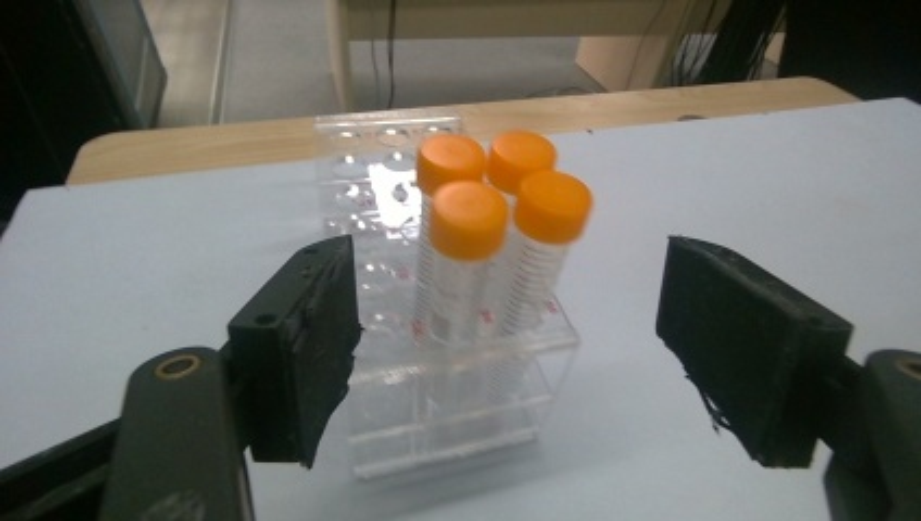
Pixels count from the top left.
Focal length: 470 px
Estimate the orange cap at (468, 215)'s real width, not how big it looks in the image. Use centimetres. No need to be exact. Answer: 2 cm.
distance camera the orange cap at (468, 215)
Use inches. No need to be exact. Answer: 5 in.
